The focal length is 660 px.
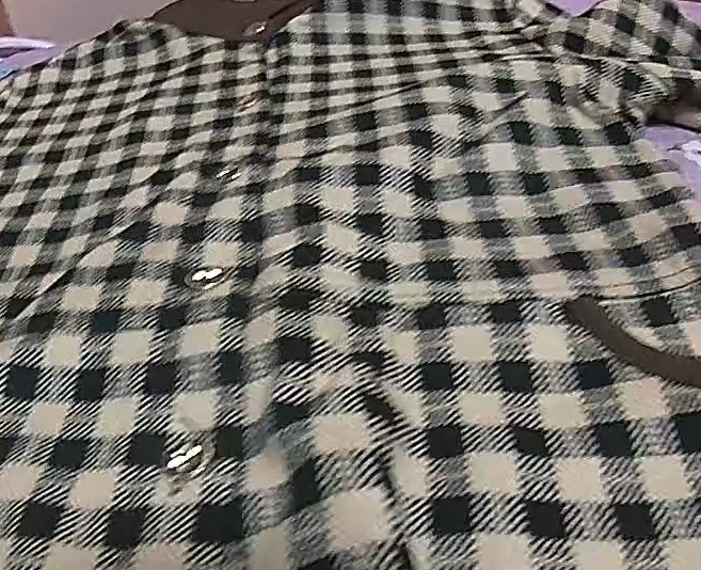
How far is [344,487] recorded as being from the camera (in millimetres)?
150

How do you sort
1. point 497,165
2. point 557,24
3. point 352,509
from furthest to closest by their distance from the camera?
point 557,24 > point 497,165 > point 352,509

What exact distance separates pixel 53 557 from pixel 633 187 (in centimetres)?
26.8

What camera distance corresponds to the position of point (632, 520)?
0.510 feet

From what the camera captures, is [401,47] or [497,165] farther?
[401,47]

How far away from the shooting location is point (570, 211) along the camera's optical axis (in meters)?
0.275

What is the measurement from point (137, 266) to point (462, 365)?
12.9 cm

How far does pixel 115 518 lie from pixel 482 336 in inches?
5.17

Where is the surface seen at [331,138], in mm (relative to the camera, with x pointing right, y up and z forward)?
(-8, 75, 328)

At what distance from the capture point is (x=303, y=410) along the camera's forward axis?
0.587ft

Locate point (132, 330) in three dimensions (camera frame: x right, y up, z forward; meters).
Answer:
(-0.075, -0.014, 0.218)

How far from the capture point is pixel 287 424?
176 mm

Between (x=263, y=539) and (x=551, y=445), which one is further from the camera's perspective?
(x=551, y=445)

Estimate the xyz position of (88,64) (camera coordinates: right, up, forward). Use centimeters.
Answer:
(-19.1, 17.8, 45.8)

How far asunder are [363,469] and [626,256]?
0.153m

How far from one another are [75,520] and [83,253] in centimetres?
14.8

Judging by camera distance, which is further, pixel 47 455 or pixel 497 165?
pixel 497 165

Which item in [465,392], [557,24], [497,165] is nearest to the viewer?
[465,392]

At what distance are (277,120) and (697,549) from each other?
29.6cm

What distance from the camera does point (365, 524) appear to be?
0.140 m

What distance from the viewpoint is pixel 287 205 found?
275 mm

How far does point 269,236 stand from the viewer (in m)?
0.269

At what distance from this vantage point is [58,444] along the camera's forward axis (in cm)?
18.2
